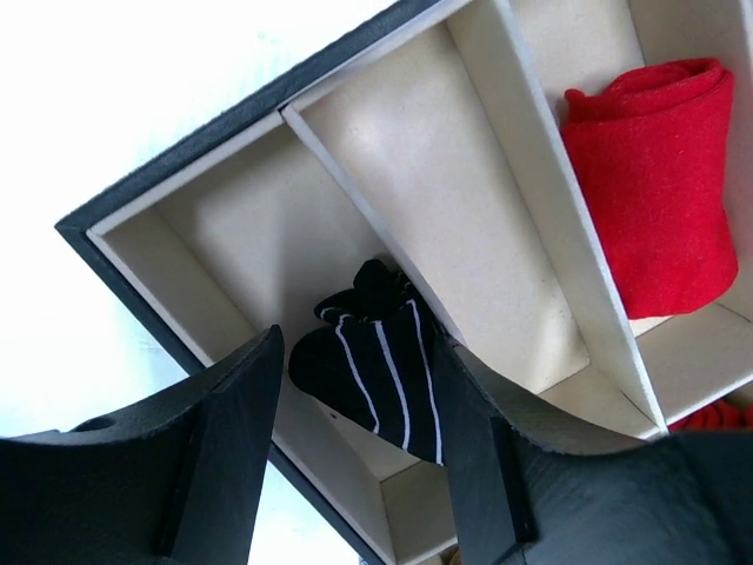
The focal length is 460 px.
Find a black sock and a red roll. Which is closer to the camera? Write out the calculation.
Black sock: at (365, 364), depth ≈ 15.6 cm
Red roll: at (647, 140), depth ≈ 12.8 cm
Depths: 12.8 < 15.6
Closer: red roll
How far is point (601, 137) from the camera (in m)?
0.134
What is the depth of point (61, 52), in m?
0.140
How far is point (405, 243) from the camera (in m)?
0.175
